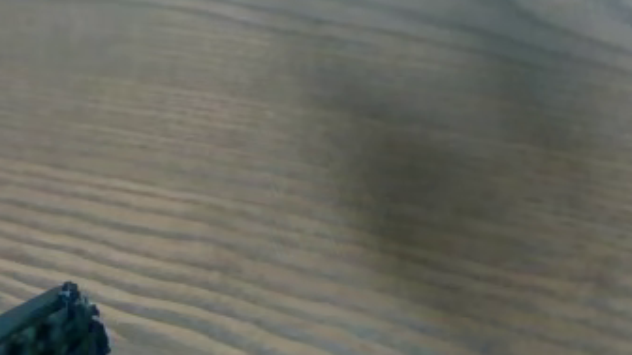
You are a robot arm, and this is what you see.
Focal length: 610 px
What's the z-distance of the spot at (74,98) from the camera? Tell me briefly. 386 millimeters or so.
What's the z-distance of the spot at (128,68) from the camera? Tell me briefly. 388 millimeters or so.
What's the z-distance of the spot at (501,333) from the camera? Tell me briefly. 295 millimeters or so.
